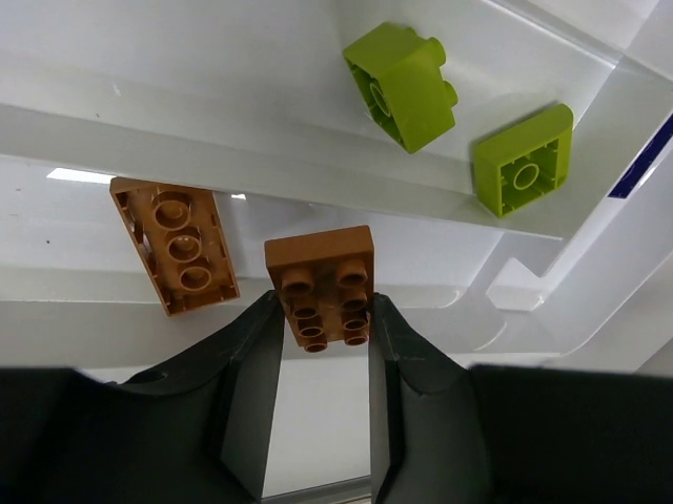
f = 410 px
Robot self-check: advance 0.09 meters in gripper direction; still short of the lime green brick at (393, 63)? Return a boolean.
false
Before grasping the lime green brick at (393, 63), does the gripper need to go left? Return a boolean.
false
